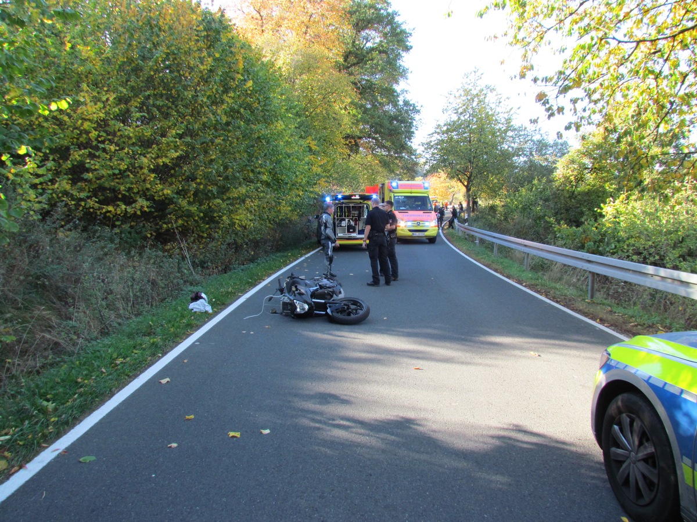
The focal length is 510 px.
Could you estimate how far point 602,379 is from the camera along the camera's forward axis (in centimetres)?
328

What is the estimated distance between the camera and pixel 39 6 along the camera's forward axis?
4883 millimetres

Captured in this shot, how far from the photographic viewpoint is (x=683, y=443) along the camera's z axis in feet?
7.99

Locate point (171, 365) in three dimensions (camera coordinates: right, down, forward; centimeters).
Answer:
(-198, 117, 567)

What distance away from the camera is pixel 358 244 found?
75.2ft

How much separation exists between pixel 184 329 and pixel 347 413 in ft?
12.2

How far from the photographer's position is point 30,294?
7453 mm

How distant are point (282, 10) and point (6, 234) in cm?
2359

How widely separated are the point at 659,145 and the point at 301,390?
7.79m

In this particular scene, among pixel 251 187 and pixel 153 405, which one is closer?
pixel 153 405

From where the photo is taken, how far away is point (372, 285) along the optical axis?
11.5 m

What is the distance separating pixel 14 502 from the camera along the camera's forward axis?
10.0 feet

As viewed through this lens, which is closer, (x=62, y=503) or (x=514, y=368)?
(x=62, y=503)

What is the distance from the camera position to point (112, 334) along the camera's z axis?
700cm

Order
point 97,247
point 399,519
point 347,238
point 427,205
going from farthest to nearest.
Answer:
point 427,205
point 347,238
point 97,247
point 399,519

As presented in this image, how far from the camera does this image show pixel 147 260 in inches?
443

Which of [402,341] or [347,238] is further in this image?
[347,238]

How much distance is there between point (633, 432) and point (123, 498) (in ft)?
9.97

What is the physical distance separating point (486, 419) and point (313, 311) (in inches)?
165

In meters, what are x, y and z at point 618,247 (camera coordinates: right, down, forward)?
(7.94, -0.38, 14.98)

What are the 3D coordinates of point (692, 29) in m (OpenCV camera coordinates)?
(5.24, -3.54, 7.76)

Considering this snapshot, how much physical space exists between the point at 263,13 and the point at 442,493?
29102 millimetres

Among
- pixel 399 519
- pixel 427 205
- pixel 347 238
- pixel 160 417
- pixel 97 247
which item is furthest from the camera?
pixel 427 205
